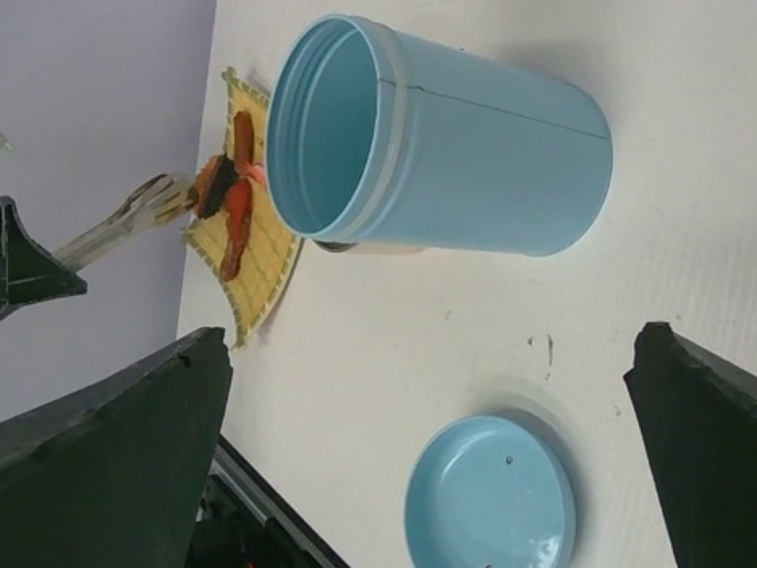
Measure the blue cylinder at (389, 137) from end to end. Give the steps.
Actual span ≈ 18.6 cm
Endpoints: (268, 115), (610, 177)
Span in the image = √((610 − 268)² + (177 − 115)²) = 348 px
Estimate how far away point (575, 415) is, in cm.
39.2
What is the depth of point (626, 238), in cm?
37.1
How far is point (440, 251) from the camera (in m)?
0.492
